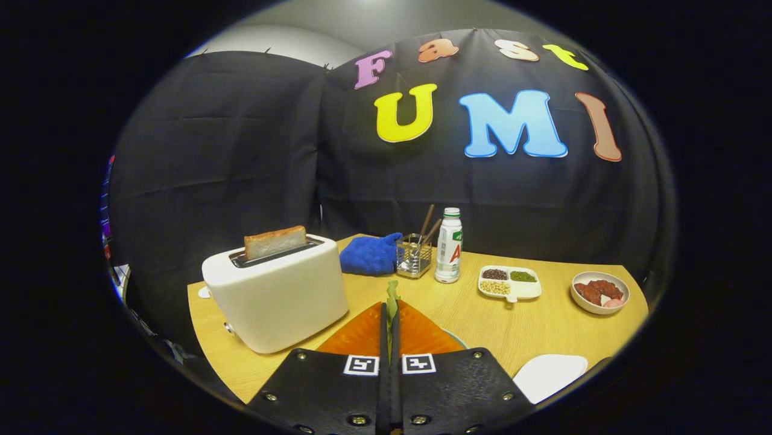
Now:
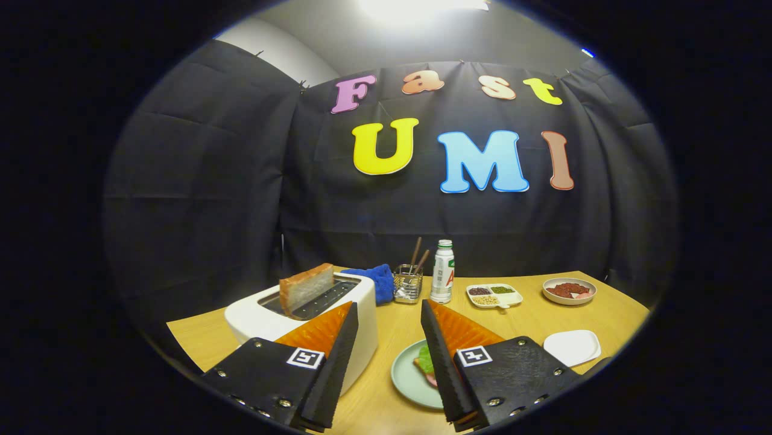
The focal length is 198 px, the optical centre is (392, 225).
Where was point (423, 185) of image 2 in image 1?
[447, 151]
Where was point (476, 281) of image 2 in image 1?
[500, 261]
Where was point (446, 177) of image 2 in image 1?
[470, 141]
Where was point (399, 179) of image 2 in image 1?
[422, 145]
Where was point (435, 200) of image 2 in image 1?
[460, 166]
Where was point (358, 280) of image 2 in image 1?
[321, 242]
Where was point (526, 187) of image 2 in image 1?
[564, 152]
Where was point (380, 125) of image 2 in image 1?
[399, 94]
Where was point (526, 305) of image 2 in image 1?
[542, 302]
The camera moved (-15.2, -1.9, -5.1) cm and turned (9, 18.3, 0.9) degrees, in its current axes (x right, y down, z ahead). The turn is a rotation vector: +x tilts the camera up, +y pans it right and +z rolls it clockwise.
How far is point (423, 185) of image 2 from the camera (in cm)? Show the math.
Same point in image 1: (447, 151)
Lens distortion: too large to triangulate
Estimated depth: about 76.5 cm
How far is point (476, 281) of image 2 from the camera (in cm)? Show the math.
Same point in image 1: (500, 261)
Lens distortion: too large to triangulate
Estimated depth: about 66.4 cm
